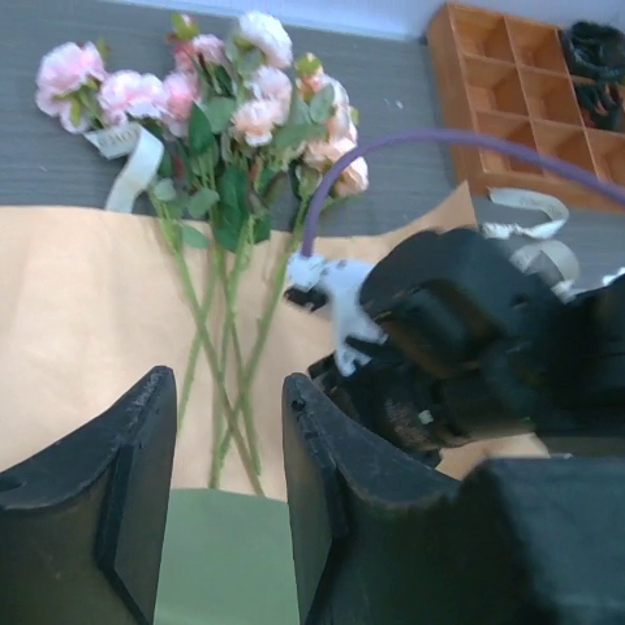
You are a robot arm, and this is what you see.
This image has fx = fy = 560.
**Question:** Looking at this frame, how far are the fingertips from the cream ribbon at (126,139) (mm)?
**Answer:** 422 mm, roughly.

